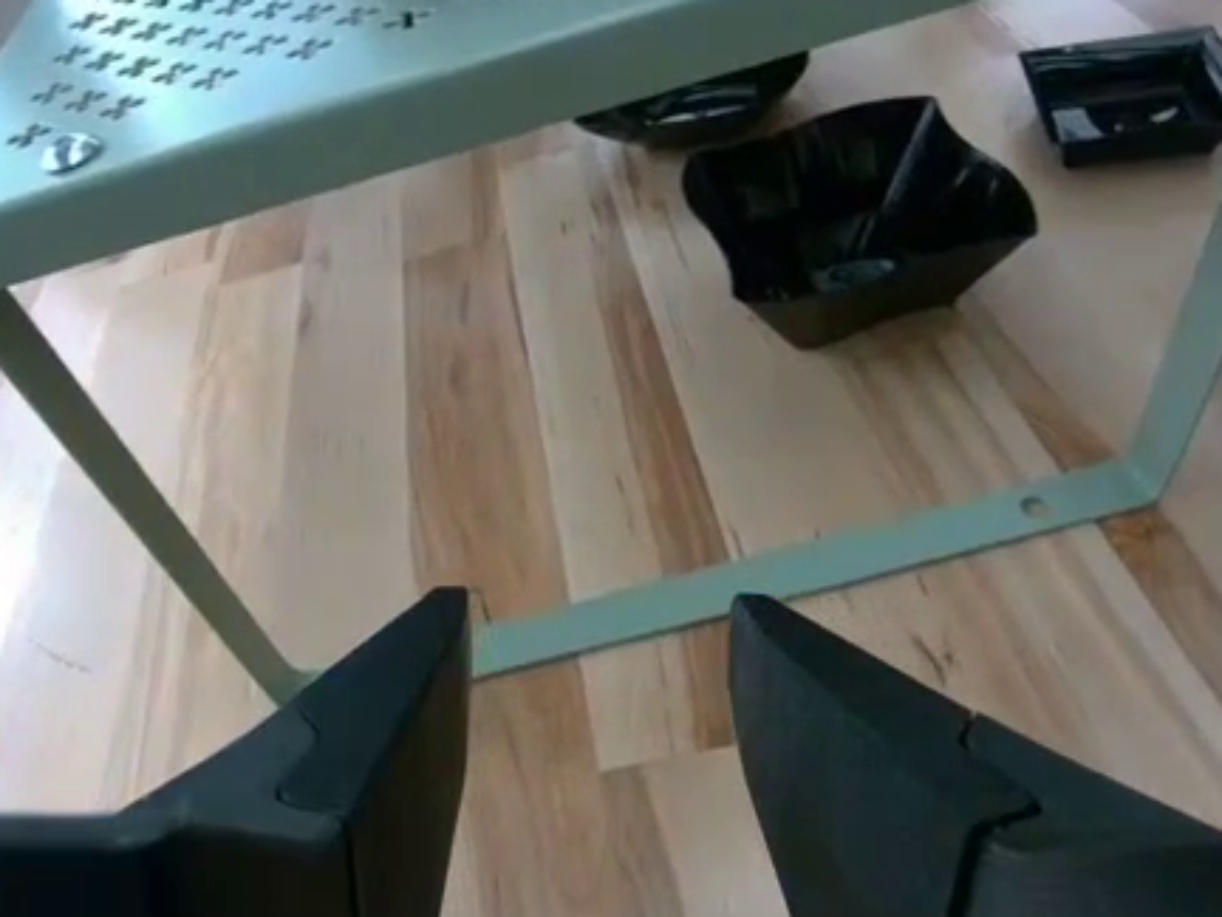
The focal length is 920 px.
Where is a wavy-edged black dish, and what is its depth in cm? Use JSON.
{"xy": [861, 213], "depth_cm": 31.4}
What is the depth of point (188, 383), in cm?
35.9
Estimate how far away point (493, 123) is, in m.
0.133
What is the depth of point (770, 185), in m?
0.316
